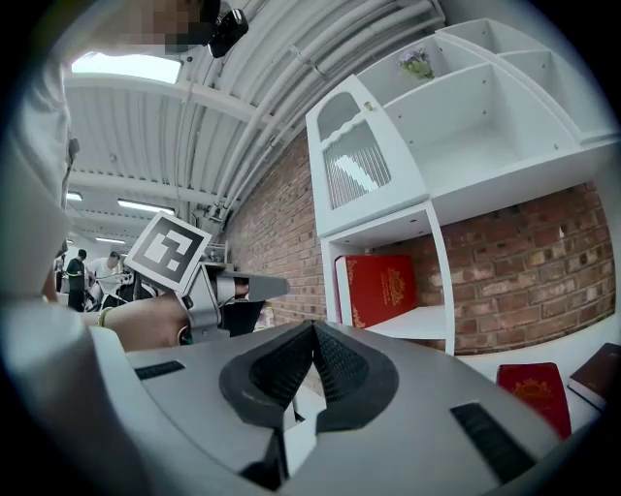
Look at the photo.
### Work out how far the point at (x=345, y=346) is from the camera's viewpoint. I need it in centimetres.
~6.9 centimetres

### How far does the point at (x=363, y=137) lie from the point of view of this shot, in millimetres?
~345 millimetres

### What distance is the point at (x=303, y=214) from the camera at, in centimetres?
~103.8 centimetres

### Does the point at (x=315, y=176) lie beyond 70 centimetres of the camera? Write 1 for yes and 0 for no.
0

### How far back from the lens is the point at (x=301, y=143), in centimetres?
~119.7 centimetres

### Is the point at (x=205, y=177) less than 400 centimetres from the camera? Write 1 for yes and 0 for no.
1

